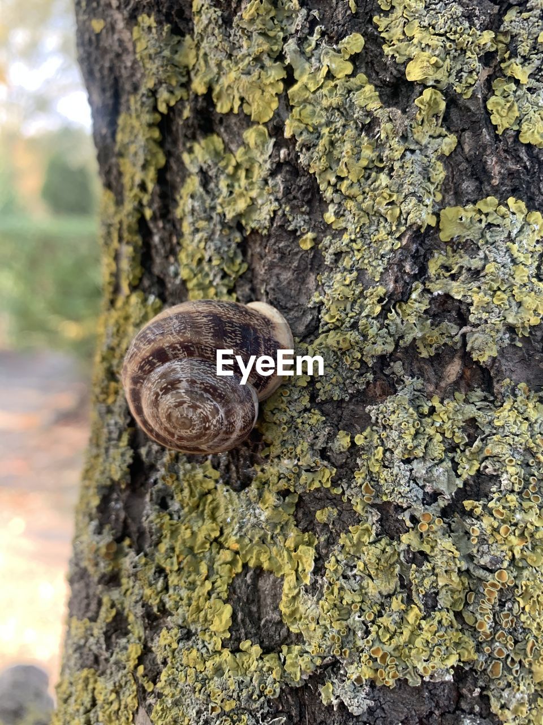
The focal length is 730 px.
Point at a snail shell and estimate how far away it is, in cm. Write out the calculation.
Location: (193, 376)
Opposite edges: (145, 430), (271, 305)
Size in pixels = sqrt((271 - 145)^2 + (430 - 305)^2) = 177 px
True size: about 2.8 cm
Distance from the camera = focal length * true size / size in pixels = 730 * 2.8 / 177 = 11.5 cm
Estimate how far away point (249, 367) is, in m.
0.12
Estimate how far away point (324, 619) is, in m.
0.11
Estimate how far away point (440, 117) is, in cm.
11.0
